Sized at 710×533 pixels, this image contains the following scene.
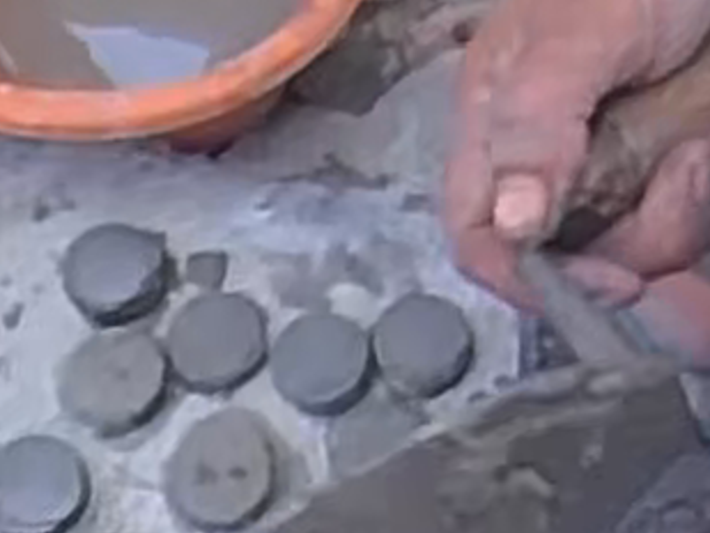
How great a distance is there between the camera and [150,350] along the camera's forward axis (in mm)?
815

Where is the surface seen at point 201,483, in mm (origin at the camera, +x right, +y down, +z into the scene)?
(-65, 92, 789)

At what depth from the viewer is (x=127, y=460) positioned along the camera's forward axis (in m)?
0.804

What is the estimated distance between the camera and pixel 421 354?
0.812 metres

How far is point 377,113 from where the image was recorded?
0.917m

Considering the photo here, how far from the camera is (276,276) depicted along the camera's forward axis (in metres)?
0.835

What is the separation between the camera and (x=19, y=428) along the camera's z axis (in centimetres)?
80.5

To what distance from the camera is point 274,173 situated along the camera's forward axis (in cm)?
92.0

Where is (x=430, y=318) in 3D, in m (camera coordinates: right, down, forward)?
(0.034, 0.023, 0.812)

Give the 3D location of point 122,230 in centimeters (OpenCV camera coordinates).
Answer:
(-10.5, -1.6, 84.3)

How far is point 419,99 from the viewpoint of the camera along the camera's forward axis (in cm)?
90.2

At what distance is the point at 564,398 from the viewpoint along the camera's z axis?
1.187 ft
